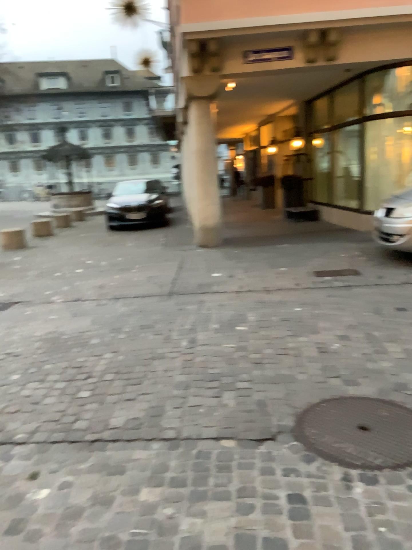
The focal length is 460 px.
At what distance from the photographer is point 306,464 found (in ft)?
7.10

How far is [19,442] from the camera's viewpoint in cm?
253

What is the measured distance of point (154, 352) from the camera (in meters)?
3.61

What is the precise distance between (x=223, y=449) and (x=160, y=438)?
1.17 ft

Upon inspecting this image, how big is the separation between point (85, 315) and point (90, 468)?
252 cm

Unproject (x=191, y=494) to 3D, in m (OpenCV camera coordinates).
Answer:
(-0.06, 0.98, 2.00)

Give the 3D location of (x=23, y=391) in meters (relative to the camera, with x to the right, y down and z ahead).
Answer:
(-1.23, 0.83, 3.12)

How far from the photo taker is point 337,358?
10.7 feet

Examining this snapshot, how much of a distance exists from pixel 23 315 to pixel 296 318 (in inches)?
109

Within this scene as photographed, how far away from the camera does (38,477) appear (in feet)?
7.23

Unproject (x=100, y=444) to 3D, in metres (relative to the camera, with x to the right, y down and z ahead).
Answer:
(-0.55, 0.93, 2.44)

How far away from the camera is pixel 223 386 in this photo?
9.79 feet

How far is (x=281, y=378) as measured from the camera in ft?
9.99

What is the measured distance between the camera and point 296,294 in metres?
4.89

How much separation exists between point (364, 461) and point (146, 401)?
1324 millimetres

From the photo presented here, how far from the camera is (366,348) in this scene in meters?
3.39

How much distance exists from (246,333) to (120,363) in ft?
3.56

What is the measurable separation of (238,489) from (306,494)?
0.96 feet
